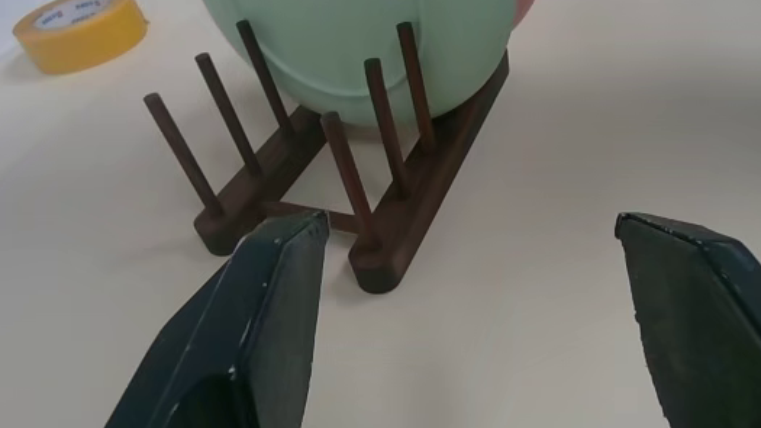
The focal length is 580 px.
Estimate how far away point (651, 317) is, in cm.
9.1
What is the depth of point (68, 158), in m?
0.376
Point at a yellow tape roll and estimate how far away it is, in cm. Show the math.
Location: (83, 26)
Edge pixels: (27, 52), (140, 7)
Apparent size = sqrt((140 - 27)**2 + (52 - 7)**2) = 122 px
Actual size ~ 9.8 cm
Distance = focal length * actual size / apparent size = 580 * 9.8 / 122 = 46.6 cm
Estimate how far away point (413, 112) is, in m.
0.291
